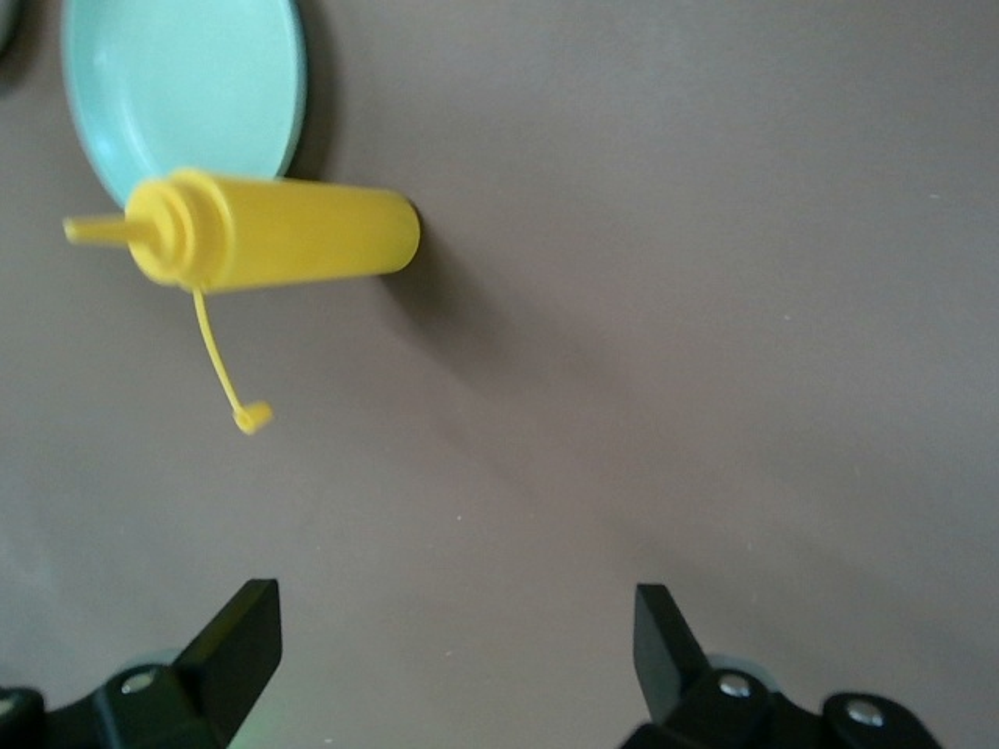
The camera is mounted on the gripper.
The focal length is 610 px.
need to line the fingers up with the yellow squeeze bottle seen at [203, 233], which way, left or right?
Left
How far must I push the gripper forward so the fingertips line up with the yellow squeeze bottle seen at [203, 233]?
Approximately 0.069 m
